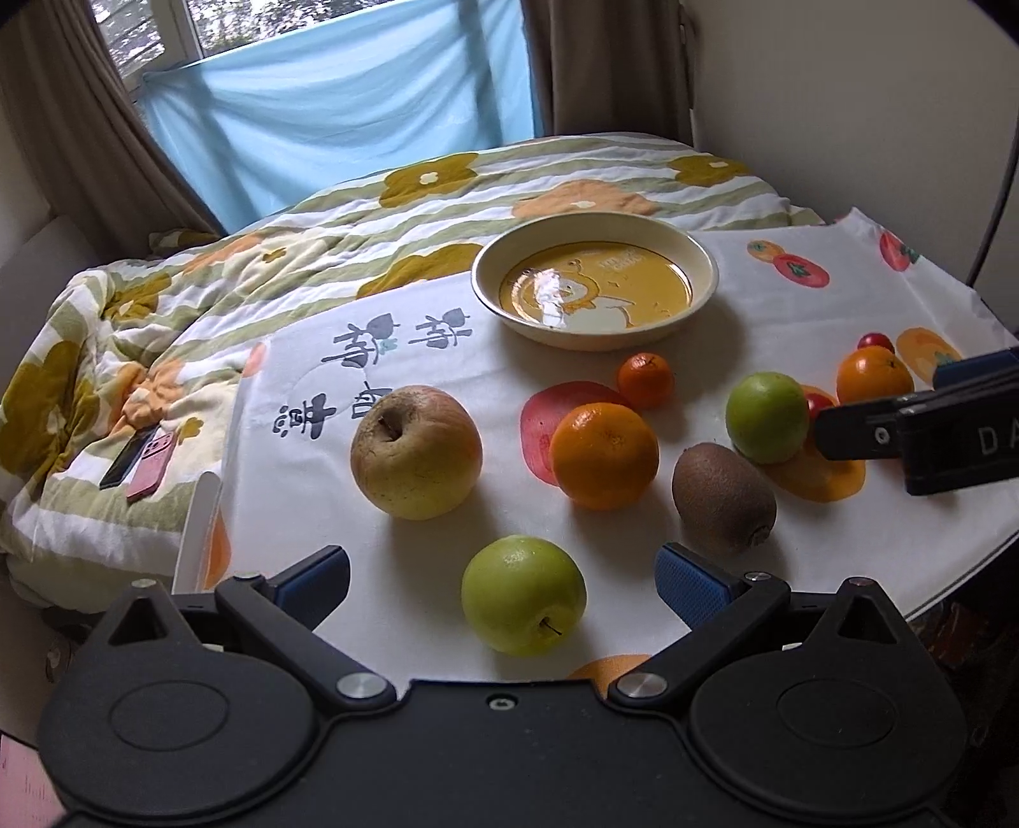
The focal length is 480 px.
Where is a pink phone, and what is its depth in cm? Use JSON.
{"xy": [150, 472], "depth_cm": 60.4}
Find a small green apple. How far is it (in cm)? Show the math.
Position in the image: (523, 596)
Endpoints: (475, 632), (570, 556)
Apparent span = √((570 − 475)² + (632 − 556)²) = 122 px
Real span ≈ 5.3 cm
Distance from the camera = focal length × real span / apparent span = 480 × 5.3 / 122 = 20.9 cm
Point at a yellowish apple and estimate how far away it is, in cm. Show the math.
Position in the image: (416, 453)
Endpoints: (372, 504), (461, 406)
Apparent span = √((461 − 372)² + (504 − 406)²) = 132 px
Real span ≈ 7.0 cm
Distance from the camera = focal length × real span / apparent span = 480 × 7.0 / 132 = 25.5 cm
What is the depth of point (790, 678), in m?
0.06
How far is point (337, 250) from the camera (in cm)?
96.7
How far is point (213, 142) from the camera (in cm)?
116.4
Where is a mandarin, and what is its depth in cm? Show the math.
Position in the image: (645, 381)
Endpoints: (632, 355), (658, 408)
Apparent span = √((658 − 632)² + (408 − 355)²) = 59 px
Real span ≈ 3.7 cm
Distance from the camera = focal length × real span / apparent span = 480 × 3.7 / 59 = 30.1 cm
